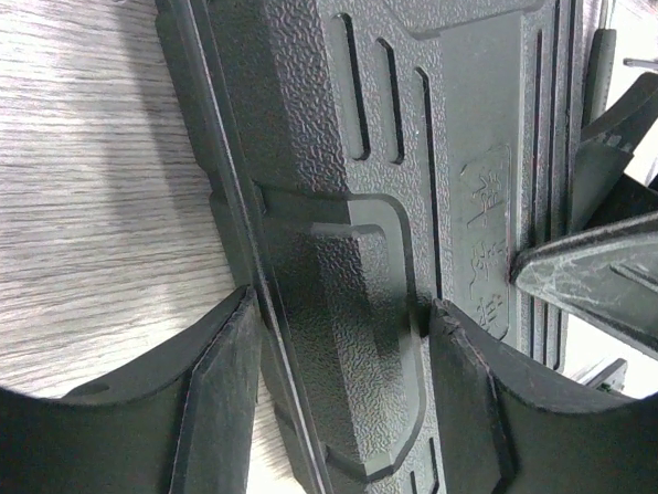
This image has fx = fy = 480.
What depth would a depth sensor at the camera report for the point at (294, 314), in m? 0.131m
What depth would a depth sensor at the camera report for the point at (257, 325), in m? 0.142m
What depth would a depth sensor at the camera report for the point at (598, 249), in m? 0.165m
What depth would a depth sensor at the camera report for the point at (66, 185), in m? 0.133m
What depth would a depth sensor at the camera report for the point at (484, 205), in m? 0.152m
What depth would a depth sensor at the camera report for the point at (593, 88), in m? 0.322m
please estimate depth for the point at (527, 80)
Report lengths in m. 0.152m
